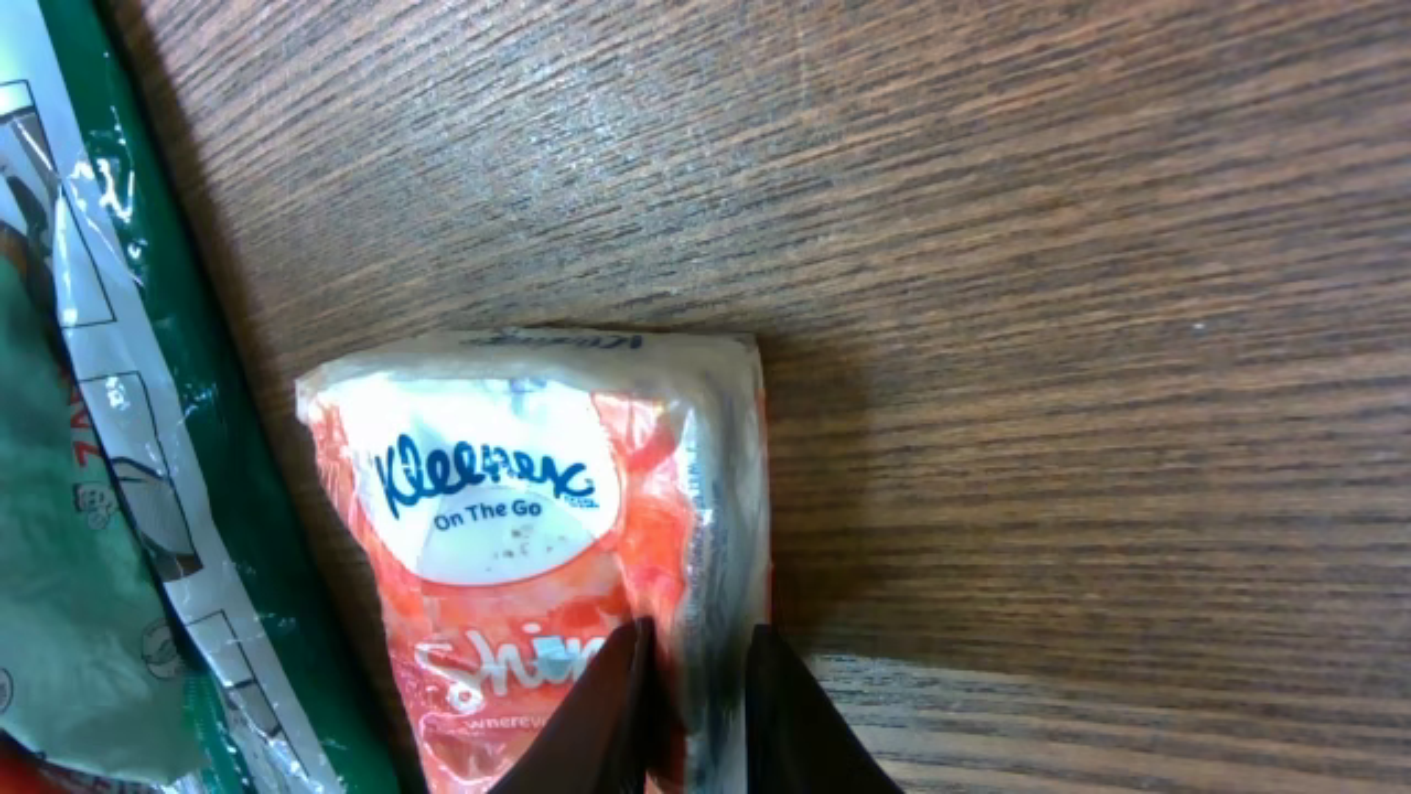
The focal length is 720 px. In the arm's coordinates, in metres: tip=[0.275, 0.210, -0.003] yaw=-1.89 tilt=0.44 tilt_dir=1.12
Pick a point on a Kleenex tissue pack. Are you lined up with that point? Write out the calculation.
Kleenex tissue pack: pixel (530, 521)
Going straight down, the gripper lands at: (696, 658)
Gap right in the picture: about -0.017 m
Gap up in the picture: about 0.022 m
Picture right, in the arm's axes = (cos(yaw), sin(yaw)) = (cos(-1.89), sin(-1.89)) = (-0.314, -0.949)
Picture up, in the arm's axes = (-sin(yaw), cos(yaw)) = (0.949, -0.314)
Move = gap right * picture right + gap up * picture up = -0.017 * (-0.314, -0.949) + 0.022 * (0.949, -0.314) = (0.026, 0.009) m
New position = tip + move = (0.275, 0.210) + (0.026, 0.009) = (0.301, 0.219) m
Length of the move = sqrt(0.026^2 + 0.009^2) = 0.028 m
Lined up (within 0.02 m)? 0.028 >= 0.02, so no
